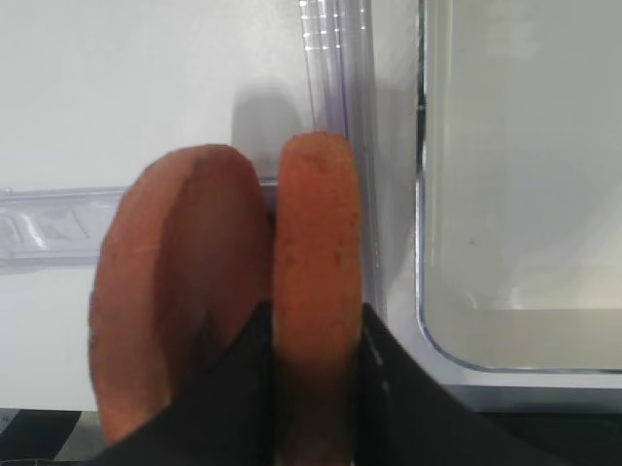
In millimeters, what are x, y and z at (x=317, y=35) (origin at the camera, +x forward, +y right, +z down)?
(153, 2, -56)

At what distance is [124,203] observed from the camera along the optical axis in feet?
0.36

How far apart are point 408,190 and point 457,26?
0.06 metres

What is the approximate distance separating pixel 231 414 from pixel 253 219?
88 millimetres

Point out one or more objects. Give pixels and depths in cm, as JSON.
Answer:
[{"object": "golden-orange bun halves", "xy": [316, 292], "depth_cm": 8.9}]

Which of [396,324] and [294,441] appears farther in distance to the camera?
[396,324]

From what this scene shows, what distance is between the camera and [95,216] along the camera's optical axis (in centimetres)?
19.7

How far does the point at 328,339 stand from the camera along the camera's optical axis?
3.49 inches

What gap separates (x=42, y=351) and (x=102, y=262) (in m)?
0.18

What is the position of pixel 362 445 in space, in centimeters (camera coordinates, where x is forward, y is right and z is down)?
(9.4, 1.0, 4.6)

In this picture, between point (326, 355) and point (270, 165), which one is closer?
point (326, 355)

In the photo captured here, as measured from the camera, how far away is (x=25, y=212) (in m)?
0.20

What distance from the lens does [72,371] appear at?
0.24 metres

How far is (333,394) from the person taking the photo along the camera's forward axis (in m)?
0.09

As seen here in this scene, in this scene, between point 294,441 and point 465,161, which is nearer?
point 294,441

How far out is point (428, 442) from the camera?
2.48 inches

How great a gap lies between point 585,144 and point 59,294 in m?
0.22

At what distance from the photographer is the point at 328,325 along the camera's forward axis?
0.09 meters
